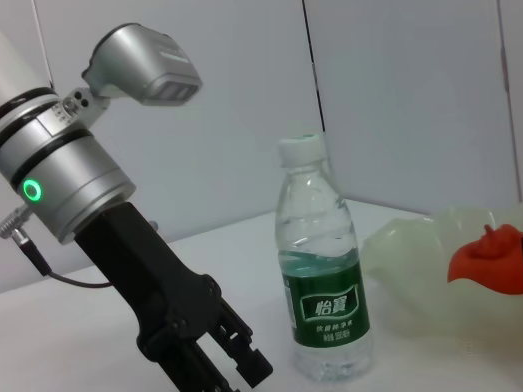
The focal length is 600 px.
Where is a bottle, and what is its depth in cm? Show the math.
Pixel: (317, 242)
Opposite edges: (280, 264), (357, 252)
Span in the image = sqrt((357 - 280)**2 + (264 - 252)**2) = 78 px
Physical span ~ 5.7 cm
Distance = focal length * physical span / span in the image = 600 * 5.7 / 78 = 43.8 cm
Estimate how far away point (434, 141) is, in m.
0.79
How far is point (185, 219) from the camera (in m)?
0.94
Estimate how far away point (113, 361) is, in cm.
54.3
